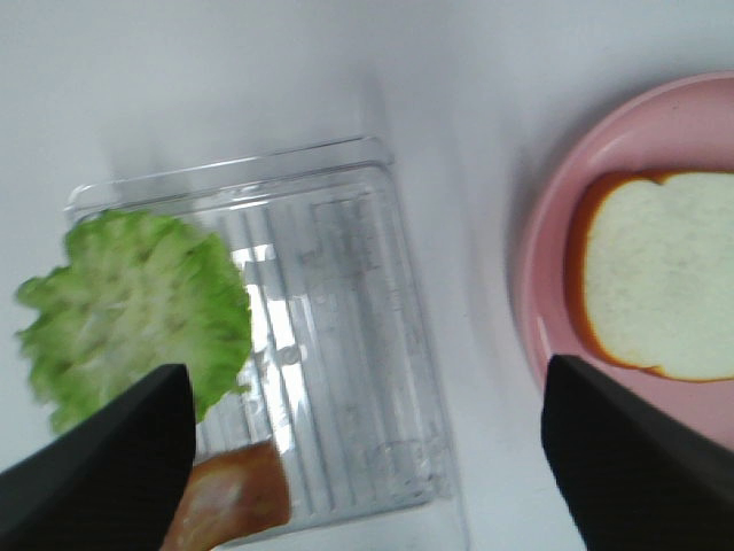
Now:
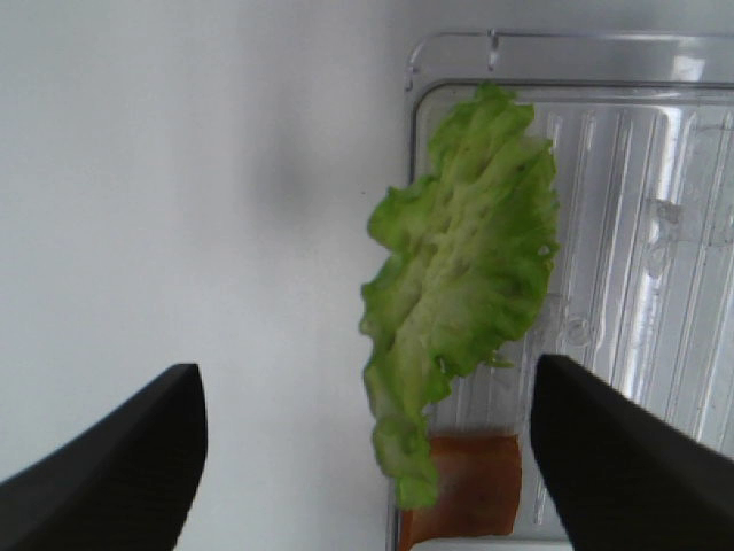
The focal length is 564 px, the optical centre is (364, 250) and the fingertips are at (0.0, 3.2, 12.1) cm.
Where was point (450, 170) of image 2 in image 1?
[103, 260]
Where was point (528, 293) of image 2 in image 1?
[238, 334]
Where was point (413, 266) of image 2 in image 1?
[89, 322]
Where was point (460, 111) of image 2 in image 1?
[84, 227]
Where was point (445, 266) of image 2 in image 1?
[151, 324]
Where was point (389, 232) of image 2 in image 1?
[43, 301]
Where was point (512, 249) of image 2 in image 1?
[216, 307]
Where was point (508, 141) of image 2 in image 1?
[164, 238]
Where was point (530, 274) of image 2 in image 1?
[237, 322]
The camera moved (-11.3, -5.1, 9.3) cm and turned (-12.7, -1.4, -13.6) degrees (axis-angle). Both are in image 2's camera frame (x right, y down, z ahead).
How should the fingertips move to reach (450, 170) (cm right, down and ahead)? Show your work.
Match in image 1: (103, 260)
Lens distortion: small
With the camera's turn undone = (103, 260) rotated by (12.7, 1.4, 13.6) degrees = (131, 73)
Disparity in x = 131 - 450 = -319 px
Pixels from centre = 131 - 364 = -233 px
Depth = (focal length * move right - pixels from centre * move ahead) / disparity = (564 * (-11.3) - (-233) * 9.3) / (-319) = (-6373.2 - (-2166.9)) / (-319) = -4206.3 / (-319) = 13.2 cm
Right of the camera = (x - centre x) * depth / focal length = (450 - 364) * 13.2 / 564 = 2.0 cm
Down from the camera = (y - centre y) * depth / focal length = (170 - 250) * 13.2 / 564 = -1.9 cm
Offset = (right, down, depth) - fingertips = (2.0, -1.9, 13.2) - (0.0, 3.2, 12.1) = (2.0, -5.1, 1.1) cm
Between the fingers? no
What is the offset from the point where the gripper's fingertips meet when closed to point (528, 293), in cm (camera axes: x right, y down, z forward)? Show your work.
Match in image 1: (238, 334)
Lens distortion: small
With the camera's turn undone = (238, 334) rotated by (12.7, 1.4, 13.6) degrees = (251, 179)
Disparity in x = 251 - 528 = -277 px
Pixels from centre = 251 - 364 = -113 px
Depth = (focal length * move right - pixels from centre * move ahead) / disparity = (564 * (-11.3) - (-113) * 9.3) / (-277) = (-6373.2 - (-1050.9)) / (-277) = -5322.3 / (-277) = 19.2 cm
Right of the camera = (x - centre x) * depth / focal length = (528 - 364) * 19.2 / 564 = 5.6 cm
Down from the camera = (y - centre y) * depth / focal length = (293 - 250) * 19.2 / 564 = 1.5 cm
Offset = (right, down, depth) - fingertips = (5.6, 1.5, 19.2) - (0.0, 3.2, 12.1) = (5.6, -1.7, 7.1) cm
Between the fingers? no
